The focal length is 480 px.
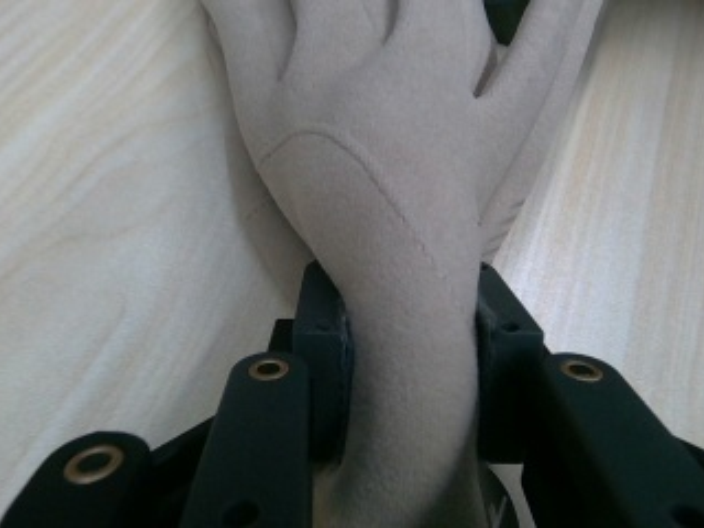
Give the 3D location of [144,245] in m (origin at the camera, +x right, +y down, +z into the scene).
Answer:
(-0.053, -0.005, 0.122)

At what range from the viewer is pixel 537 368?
0.246 feet

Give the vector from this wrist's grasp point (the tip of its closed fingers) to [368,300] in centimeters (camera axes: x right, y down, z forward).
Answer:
(-0.7, -0.1, -2.8)

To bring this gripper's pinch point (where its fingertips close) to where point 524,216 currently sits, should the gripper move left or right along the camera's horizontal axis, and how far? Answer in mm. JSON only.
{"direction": "right", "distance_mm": 42}

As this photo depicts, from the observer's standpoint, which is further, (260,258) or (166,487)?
(260,258)

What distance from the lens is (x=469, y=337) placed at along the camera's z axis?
0.275ft

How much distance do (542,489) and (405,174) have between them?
5.7 cm

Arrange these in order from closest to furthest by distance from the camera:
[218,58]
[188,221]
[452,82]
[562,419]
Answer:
[562,419] < [452,82] < [188,221] < [218,58]

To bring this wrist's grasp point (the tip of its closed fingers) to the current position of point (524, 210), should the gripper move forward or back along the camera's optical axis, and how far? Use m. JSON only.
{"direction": "forward", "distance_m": 0.031}

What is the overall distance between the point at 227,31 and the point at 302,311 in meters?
0.090

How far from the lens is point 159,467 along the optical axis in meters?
0.064

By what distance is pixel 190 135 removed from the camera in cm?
13.7

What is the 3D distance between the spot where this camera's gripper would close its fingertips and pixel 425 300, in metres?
0.030

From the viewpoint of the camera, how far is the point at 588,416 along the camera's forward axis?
6.2cm

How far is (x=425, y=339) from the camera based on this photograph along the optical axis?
8.1cm

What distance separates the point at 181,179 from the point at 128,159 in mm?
15

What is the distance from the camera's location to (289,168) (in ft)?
0.315

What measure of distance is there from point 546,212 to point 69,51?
0.151 metres

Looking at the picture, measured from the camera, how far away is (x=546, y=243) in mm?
143

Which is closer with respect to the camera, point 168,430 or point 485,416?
point 485,416

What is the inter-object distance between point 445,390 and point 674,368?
0.309ft

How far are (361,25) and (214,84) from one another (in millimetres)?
55

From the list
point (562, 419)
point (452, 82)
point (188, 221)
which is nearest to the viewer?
point (562, 419)

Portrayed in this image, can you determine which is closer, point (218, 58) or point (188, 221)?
point (188, 221)

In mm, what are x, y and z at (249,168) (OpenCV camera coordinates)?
(-29, -27, 135)

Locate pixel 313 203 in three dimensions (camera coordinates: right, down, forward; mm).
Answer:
(-7, -12, 93)

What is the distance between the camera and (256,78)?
0.120 metres
